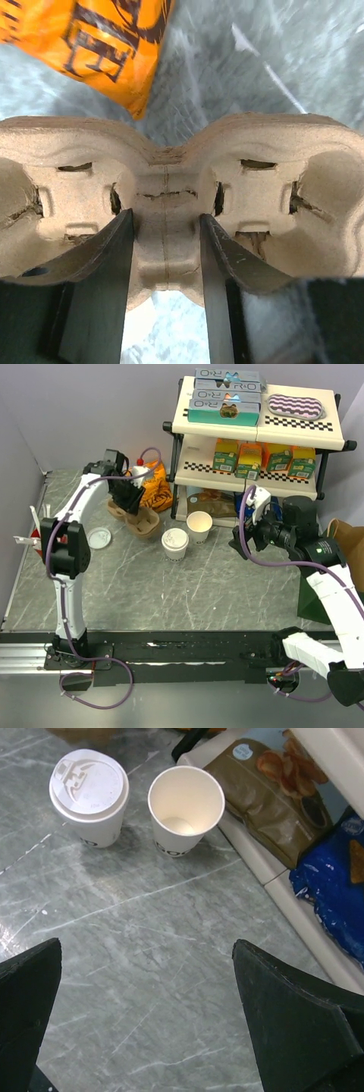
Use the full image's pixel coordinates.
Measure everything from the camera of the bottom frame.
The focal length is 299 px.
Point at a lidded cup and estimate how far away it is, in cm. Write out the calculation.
Position in the image: (90, 789)
Opposite edges: (78, 835), (96, 752)
Span in pixels = √((96 − 78)² + (835 − 752)²) = 85 px
True span ≈ 9.6 cm
Depth = focal length × true span / span in pixels = 299 × 9.6 / 85 = 33.8 cm
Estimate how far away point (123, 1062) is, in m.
0.389
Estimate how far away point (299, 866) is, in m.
0.404
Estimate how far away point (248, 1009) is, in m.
0.124
